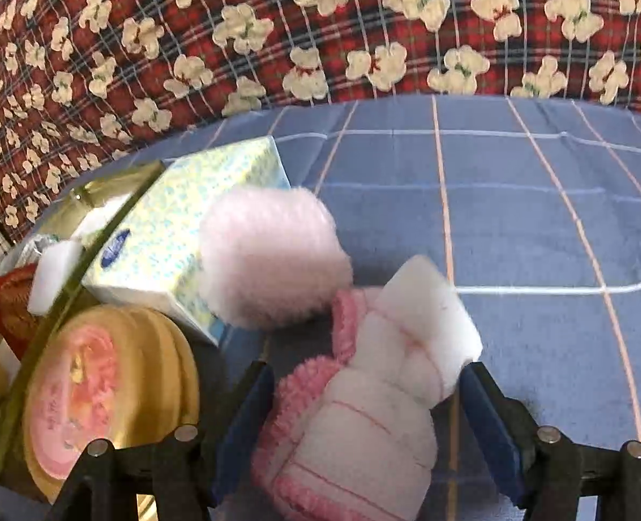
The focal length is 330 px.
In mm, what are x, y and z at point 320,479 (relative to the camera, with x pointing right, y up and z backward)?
(-2, -56, -72)

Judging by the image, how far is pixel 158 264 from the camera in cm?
14.2

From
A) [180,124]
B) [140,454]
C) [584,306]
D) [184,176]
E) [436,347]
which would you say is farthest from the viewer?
[180,124]

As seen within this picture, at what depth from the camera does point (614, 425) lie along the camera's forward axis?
0.083 meters

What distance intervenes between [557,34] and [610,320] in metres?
0.339

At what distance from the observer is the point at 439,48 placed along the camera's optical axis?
0.304m

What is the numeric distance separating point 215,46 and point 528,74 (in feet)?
1.245

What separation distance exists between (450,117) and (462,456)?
30.3 cm

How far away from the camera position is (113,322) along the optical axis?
0.404ft

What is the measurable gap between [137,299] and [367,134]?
241 mm

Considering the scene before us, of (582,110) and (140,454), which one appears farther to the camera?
(582,110)

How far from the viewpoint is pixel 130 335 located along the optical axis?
116 millimetres

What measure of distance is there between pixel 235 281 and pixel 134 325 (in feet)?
0.160

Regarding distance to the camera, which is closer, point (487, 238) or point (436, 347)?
point (436, 347)

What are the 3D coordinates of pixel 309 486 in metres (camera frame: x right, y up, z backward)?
(-0.005, -0.058, -0.071)

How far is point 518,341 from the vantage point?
12.7 cm

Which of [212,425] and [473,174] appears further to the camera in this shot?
[473,174]

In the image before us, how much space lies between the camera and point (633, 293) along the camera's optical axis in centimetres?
11.8

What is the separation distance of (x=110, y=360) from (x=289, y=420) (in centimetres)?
7.8

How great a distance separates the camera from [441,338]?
105 mm

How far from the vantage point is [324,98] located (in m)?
0.390

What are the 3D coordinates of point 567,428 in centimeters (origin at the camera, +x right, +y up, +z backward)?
(9.8, -6.8, -9.3)

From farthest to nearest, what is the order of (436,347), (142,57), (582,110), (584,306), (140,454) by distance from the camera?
(142,57)
(582,110)
(584,306)
(436,347)
(140,454)
